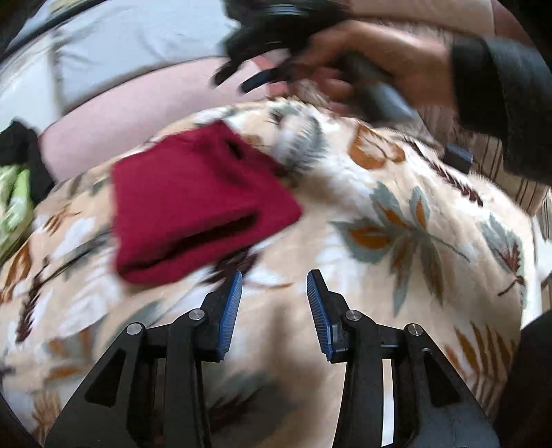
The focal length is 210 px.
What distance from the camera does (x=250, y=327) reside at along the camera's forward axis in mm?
137

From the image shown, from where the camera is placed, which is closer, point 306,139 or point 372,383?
point 372,383

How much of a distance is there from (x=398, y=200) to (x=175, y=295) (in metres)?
0.262

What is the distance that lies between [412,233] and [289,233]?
13.4 centimetres

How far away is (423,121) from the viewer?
351 mm

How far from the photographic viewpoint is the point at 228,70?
18.0cm

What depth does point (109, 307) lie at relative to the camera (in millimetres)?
140

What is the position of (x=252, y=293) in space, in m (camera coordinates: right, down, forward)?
(-0.017, 0.053, 0.160)

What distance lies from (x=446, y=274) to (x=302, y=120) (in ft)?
1.176

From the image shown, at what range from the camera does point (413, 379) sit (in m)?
0.043

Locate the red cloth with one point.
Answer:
[193, 203]

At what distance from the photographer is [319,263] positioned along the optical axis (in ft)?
0.588

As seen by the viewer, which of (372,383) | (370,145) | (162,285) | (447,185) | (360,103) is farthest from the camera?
(370,145)

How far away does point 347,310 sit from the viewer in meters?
0.081

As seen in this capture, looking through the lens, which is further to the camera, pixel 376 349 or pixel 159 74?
pixel 159 74

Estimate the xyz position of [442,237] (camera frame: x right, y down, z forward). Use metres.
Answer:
(0.187, 0.014, 0.180)

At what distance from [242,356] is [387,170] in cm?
29.3

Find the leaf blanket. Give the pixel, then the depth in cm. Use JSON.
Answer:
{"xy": [397, 213], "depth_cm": 21.5}

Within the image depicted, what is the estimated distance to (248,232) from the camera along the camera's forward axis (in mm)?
193
